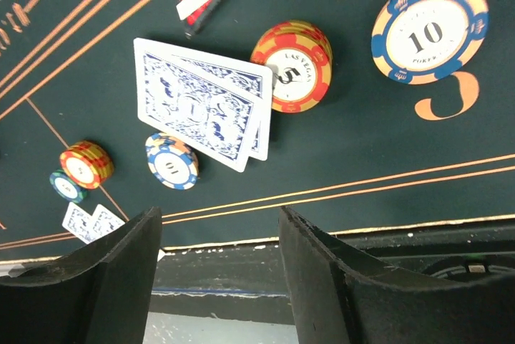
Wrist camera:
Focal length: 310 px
the blue chip near (173, 163) sideways distance from gripper: Left: 3.3 cm
remaining gripper advance to the blue chip near (173, 163): 8.0 cm
